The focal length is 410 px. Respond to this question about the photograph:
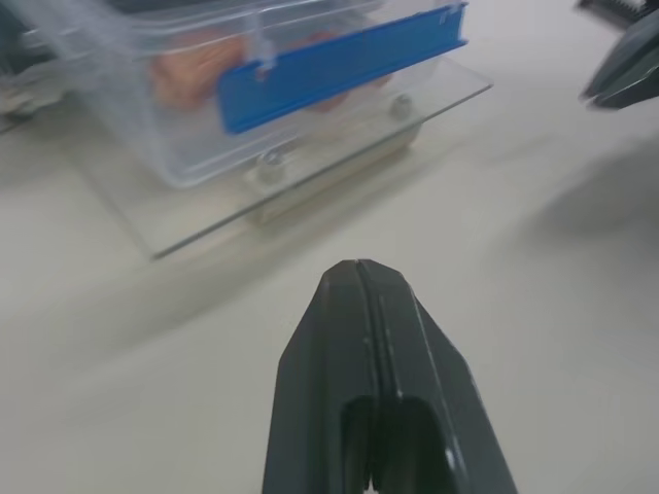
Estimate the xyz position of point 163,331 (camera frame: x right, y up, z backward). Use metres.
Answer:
(-0.063, -0.032, -0.154)

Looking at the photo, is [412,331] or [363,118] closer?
[412,331]

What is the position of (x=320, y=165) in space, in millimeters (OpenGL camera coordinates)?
(-5, 45, -221)

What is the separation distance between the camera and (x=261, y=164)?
21.2 centimetres

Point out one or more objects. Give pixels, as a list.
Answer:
- container (257,73)

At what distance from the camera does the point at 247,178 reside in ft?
0.676

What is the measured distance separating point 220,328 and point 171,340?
0.060 feet

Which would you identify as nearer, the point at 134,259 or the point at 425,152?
the point at 134,259

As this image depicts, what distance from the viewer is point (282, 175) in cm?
21.2

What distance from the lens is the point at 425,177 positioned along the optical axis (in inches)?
8.94

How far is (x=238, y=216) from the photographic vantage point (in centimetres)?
19.3

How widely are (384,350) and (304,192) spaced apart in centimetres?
15.3

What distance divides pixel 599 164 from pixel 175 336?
0.262 metres

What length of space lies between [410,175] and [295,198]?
6.8cm

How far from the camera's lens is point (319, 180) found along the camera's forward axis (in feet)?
0.703

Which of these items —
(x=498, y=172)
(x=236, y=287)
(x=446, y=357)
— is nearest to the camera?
(x=446, y=357)

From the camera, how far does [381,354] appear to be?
0.205ft

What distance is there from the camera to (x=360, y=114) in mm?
252
